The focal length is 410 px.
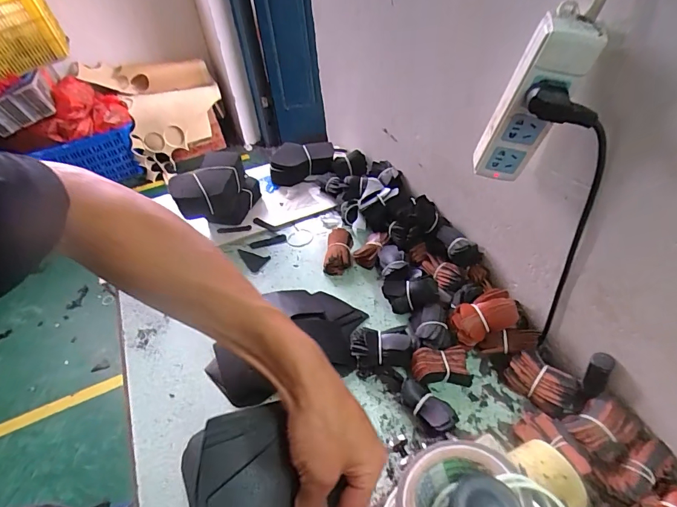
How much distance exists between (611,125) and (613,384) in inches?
11.83

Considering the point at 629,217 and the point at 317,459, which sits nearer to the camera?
the point at 317,459

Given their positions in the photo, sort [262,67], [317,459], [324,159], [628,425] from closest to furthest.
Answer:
[317,459]
[628,425]
[324,159]
[262,67]

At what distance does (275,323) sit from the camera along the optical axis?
11.69 inches

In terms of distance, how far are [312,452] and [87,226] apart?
0.225 metres

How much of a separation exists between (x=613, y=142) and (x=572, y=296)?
0.198 m

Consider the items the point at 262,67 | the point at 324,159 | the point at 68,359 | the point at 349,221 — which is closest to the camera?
the point at 349,221

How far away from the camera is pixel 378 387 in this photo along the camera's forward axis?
548 millimetres

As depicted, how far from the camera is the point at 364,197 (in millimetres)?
757

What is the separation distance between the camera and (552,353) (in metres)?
0.563

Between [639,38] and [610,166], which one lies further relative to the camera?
[610,166]

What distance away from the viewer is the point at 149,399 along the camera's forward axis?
548 millimetres

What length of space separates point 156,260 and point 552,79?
0.368m

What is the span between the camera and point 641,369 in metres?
0.443

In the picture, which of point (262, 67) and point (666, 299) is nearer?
point (666, 299)

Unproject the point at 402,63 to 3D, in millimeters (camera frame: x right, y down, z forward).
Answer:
(143, -427, 914)

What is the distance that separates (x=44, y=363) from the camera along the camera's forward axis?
4.885ft

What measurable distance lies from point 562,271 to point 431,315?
175 mm

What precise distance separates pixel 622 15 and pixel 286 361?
39.4 cm

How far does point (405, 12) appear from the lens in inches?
27.80

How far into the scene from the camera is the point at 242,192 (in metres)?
0.772

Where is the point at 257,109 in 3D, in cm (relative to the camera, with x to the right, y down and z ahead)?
(-41.4, -74.0, 209.1)

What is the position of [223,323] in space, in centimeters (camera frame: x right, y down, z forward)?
(-8.5, 5.2, 30.3)
